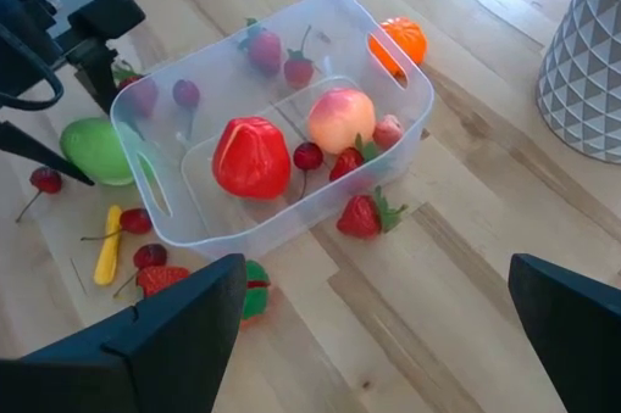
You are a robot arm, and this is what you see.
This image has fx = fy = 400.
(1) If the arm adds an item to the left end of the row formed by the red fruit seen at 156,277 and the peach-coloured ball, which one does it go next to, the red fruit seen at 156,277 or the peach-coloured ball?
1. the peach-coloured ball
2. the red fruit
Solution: 2.
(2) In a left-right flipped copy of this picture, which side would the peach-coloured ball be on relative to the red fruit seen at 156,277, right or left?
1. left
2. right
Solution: 1.
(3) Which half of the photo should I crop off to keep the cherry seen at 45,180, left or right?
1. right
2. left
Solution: 1.
